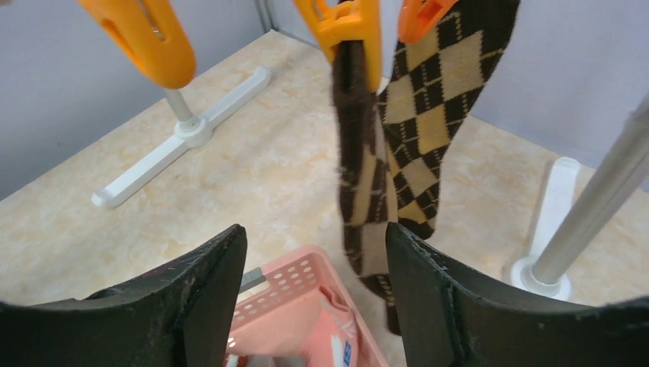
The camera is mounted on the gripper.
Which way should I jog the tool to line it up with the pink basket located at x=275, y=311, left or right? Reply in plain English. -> The pink basket located at x=275, y=311? left.
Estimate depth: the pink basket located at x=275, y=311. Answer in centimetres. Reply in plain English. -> 37.6 centimeters.
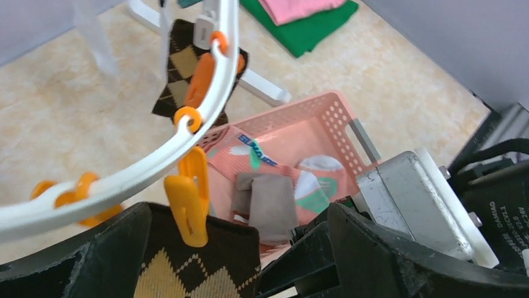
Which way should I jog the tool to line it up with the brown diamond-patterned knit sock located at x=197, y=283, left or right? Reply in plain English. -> The brown diamond-patterned knit sock located at x=197, y=283? left.
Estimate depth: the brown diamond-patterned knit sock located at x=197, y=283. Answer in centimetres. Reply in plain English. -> 18.6 centimeters.
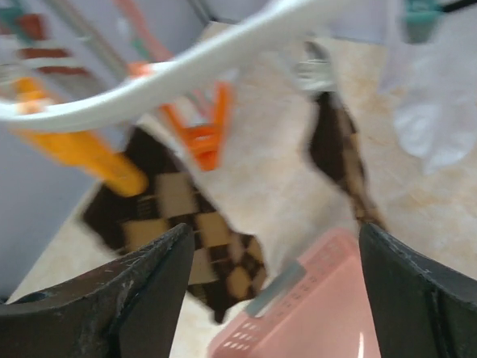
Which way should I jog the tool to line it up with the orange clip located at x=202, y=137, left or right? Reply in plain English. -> The orange clip located at x=202, y=137? left.
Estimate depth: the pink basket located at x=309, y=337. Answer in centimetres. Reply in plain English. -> 42.7 centimeters.
